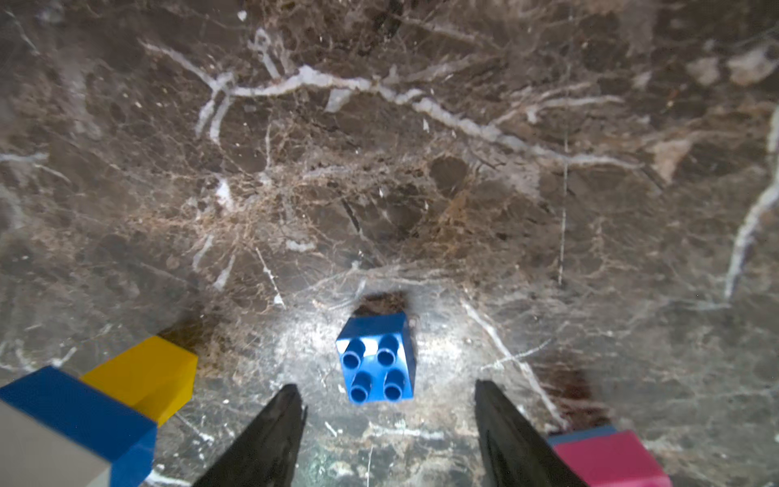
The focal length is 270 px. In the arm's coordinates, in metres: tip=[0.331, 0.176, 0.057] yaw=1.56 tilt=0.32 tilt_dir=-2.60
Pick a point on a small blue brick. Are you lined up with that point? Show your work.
Small blue brick: at (377, 358)
Spot straight below the gripper: (400, 351)
Gap right in the picture ≈ -0.009 m
Gap up in the picture ≈ -0.001 m
Picture right, in the arm's axes = (cos(yaw), sin(yaw)) = (cos(1.56), sin(1.56)) = (0.011, 1.000)
Picture up, in the arm's axes = (-sin(yaw), cos(yaw)) = (-1.000, 0.011)
Move = gap right × picture right + gap up × picture up = -0.009 × (0.011, 1.000) + (-0.001) × (-1.000, 0.011) = (0.001, -0.009) m
New position = tip + move = (0.331, 0.176) + (0.001, -0.009) = (0.332, 0.167) m
Length of the move = √(0.001² + (-0.009)²) = 0.009 m
Lined up (within 0.02 m)? 0.009 < 0.02, so yes
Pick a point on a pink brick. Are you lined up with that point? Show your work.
Pink brick: at (607, 457)
Spot straight below the gripper: (400, 351)
Gap right in the picture ≈ 0.083 m
Gap up in the picture ≈ -0.029 m
Picture right, in the arm's axes = (cos(yaw), sin(yaw)) = (cos(1.56), sin(1.56)) = (0.011, 1.000)
Picture up, in the arm's axes = (-sin(yaw), cos(yaw)) = (-1.000, 0.011)
Move = gap right × picture right + gap up × picture up = 0.083 × (0.011, 1.000) + (-0.029) × (-1.000, 0.011) = (0.030, 0.083) m
New position = tip + move = (0.331, 0.176) + (0.030, 0.083) = (0.361, 0.259) m
Length of the move = √(0.030² + 0.083²) = 0.088 m
Lined up (within 0.02 m)? 0.088 ≥ 0.02, so no
